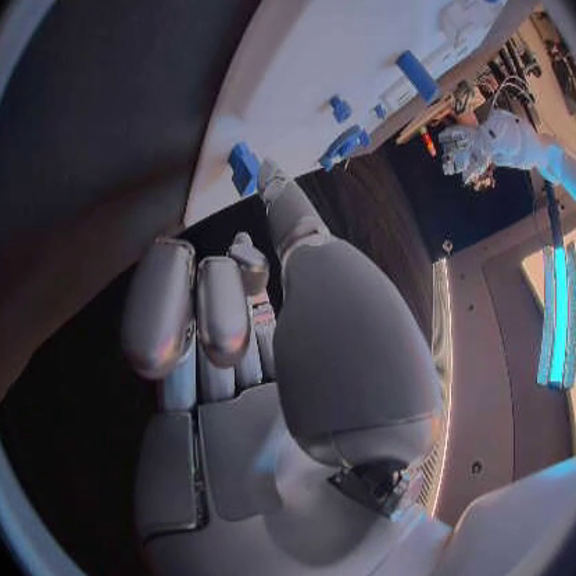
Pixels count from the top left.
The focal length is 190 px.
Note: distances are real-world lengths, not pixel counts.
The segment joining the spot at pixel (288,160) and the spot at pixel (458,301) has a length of 261.2 centimeters.
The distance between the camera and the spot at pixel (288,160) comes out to 19.6 centimeters.
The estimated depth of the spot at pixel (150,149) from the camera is 7.0 centimeters.
